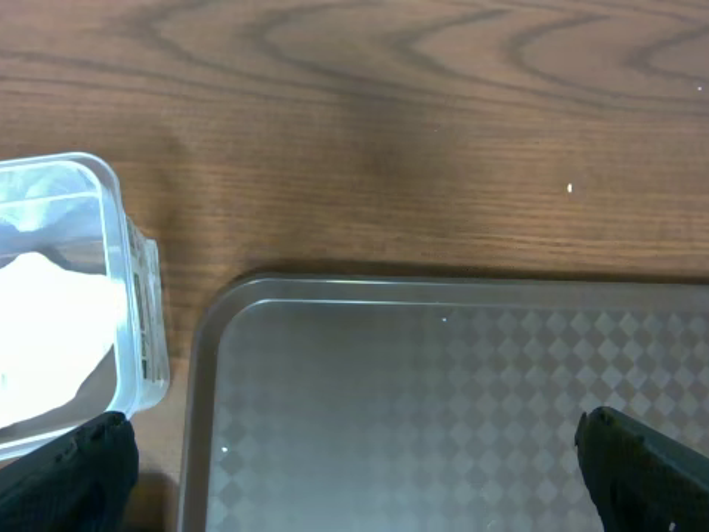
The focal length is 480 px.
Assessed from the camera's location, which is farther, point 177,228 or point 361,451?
point 177,228

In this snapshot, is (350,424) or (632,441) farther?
(350,424)

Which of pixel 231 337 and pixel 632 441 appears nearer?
pixel 632 441

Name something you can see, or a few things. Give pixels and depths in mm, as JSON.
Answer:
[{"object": "tissue", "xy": [25, 319], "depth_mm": 285}]

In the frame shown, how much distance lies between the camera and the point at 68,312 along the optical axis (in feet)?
0.951

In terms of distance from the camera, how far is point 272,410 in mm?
297

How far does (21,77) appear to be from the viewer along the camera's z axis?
13.45 inches

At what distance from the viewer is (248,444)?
291mm

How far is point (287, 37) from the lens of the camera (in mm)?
370

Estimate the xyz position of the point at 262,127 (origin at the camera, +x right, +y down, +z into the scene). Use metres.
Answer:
(-0.067, -0.100, 0.349)

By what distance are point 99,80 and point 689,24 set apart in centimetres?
48.4

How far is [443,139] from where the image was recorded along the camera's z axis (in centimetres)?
36.0

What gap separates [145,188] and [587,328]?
1.047 ft

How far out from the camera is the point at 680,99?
389mm

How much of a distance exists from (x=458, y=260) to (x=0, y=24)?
1.240 ft

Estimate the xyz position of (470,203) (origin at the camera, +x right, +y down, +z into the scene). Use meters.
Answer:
(0.084, -0.045, 0.348)

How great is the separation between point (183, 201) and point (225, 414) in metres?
0.145

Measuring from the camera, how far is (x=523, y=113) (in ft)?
1.220
